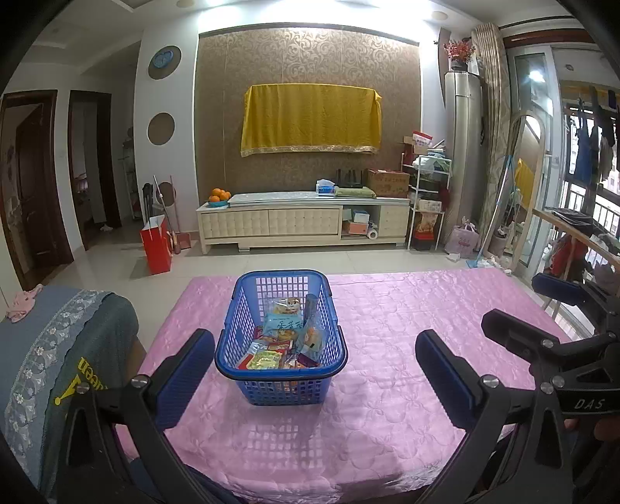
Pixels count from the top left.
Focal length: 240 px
I'm trying to figure out how much farther back point (x=207, y=166) is than point (x=243, y=342). Any idea?
=> Looks like 4.7 ft.
Looking at this photo, what's the depth of point (x=328, y=309)?
=> Around 1.3 ft.
Report the depth value at point (x=322, y=85).
=> 5.2 ft, roughly.
How far is point (x=395, y=111) from me, looking through this camera?
=> That's 5.7 ft.
Which sits in front relative to the camera, point (x=500, y=307) or point (x=315, y=134)?
=> That's point (x=500, y=307).
Estimate the true distance between point (x=500, y=307) and point (x=328, y=309).
=> Straight line: 1.8 ft.
